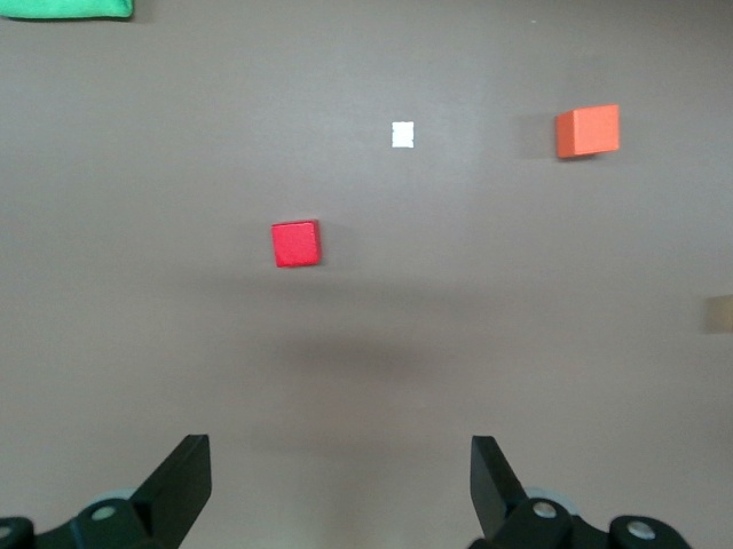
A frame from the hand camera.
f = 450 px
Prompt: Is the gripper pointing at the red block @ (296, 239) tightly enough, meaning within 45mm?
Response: nope

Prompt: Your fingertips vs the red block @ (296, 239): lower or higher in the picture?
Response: lower

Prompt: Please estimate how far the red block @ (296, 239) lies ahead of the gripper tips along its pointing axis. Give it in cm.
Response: roughly 35.2cm

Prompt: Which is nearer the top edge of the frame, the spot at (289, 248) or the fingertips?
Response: the spot at (289, 248)

